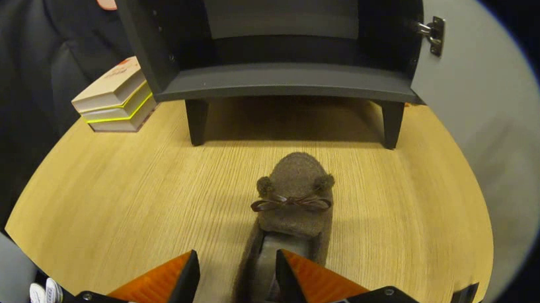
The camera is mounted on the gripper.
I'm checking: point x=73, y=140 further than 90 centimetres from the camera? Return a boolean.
False
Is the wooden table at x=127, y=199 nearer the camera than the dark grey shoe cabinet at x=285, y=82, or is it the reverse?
The dark grey shoe cabinet.
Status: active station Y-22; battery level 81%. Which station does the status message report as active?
Station Y-22
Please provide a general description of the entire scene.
A gripper with orange parts is positioned at a brown shoe decorated with a bow and two pom-poms, on a light wooden surface. Behind it stands a dark grey cabinet on short legs with its door open. A small stack of books lies to the left.
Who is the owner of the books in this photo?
The photo does not indicate who owns the books.
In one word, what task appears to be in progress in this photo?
Storing
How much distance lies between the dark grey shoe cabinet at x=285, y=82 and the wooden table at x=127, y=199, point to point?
Around 26.8 centimetres.
